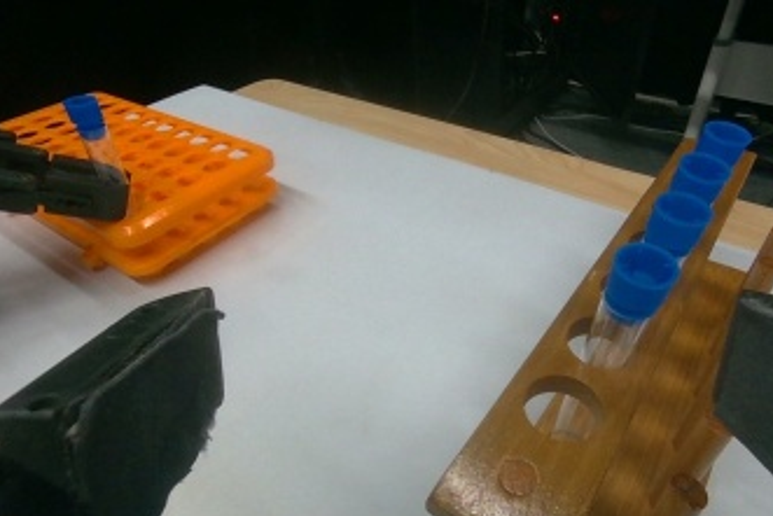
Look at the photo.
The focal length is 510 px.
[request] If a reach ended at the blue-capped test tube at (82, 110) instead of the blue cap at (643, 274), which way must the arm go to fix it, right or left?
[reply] Right
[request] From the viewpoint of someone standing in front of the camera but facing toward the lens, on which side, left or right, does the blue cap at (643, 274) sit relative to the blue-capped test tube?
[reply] Left
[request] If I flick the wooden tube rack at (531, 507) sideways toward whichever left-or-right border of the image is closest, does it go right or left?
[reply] Right
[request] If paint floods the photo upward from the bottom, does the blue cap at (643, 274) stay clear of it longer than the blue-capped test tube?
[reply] No
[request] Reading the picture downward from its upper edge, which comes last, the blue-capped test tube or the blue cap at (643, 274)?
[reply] The blue cap
